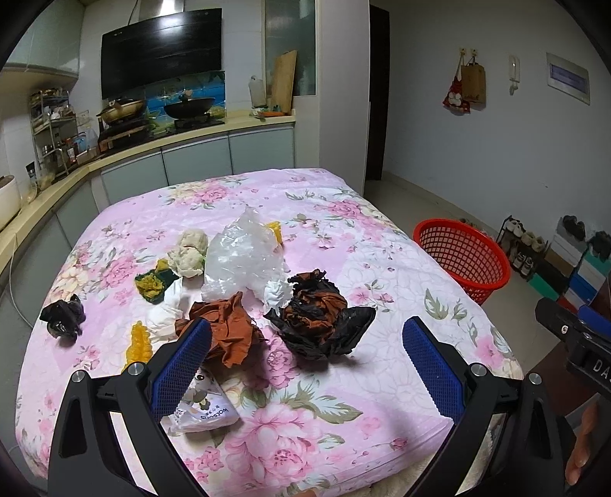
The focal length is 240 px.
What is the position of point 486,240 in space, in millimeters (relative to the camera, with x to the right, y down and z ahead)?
(377, -19, 392)

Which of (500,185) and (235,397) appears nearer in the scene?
(235,397)

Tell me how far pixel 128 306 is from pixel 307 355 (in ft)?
0.777

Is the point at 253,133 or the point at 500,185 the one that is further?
the point at 500,185

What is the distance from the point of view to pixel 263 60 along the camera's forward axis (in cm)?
134.1

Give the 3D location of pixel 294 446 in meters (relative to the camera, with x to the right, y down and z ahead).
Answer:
(-0.008, 0.148, 0.133)

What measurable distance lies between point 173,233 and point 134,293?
0.483ft

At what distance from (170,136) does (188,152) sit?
0.131m

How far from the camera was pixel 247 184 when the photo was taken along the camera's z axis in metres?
0.529

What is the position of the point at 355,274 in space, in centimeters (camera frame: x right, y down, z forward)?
(6.1, 3.2, 28.6)

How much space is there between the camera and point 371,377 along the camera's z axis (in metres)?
0.180

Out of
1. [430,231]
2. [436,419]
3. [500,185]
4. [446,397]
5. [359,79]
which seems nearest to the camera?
[446,397]

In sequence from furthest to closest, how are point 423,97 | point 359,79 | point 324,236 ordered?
point 423,97
point 359,79
point 324,236

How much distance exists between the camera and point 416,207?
6.542 ft

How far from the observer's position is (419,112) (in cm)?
182.3

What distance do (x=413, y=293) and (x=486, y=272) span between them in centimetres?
28.0

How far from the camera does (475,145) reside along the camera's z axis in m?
1.468

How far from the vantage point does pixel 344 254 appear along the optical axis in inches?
12.74

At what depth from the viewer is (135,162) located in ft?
2.990

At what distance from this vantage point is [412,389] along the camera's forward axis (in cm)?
16.6

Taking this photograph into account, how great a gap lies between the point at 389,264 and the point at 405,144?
2.344 metres

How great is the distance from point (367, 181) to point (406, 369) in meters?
2.525

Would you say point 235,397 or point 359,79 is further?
point 359,79
